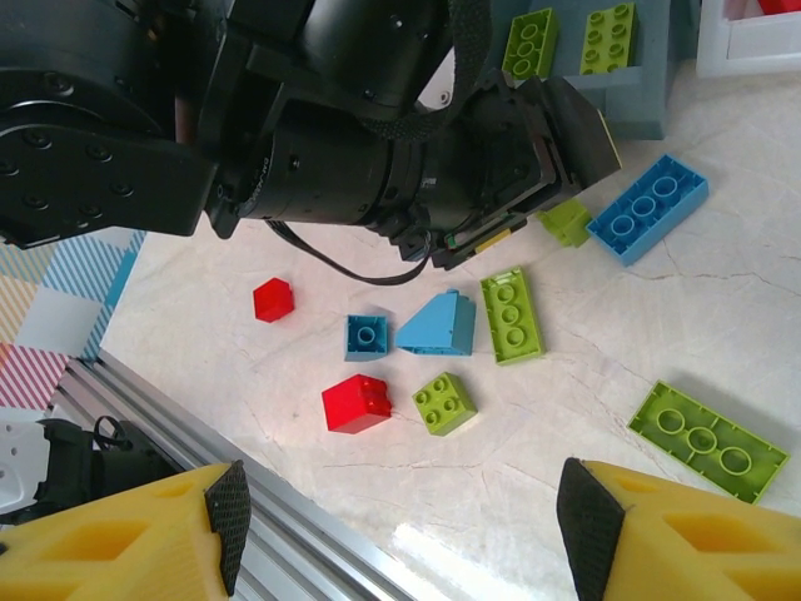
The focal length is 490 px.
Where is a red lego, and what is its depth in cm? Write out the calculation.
Location: (357, 403)
Edges: (327, 417), (385, 391)
Size in the image = sqrt((385 - 327)^2 + (417 - 391)^2) = 64 px
Real size: about 4.8 cm
Depth = focal length * real size / size in the image = 490 * 4.8 / 64 = 36.8 cm
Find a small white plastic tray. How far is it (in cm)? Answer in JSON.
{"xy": [741, 43], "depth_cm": 27.2}
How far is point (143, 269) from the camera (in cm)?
67.1
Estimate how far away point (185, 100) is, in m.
0.153
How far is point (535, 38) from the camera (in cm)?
37.9
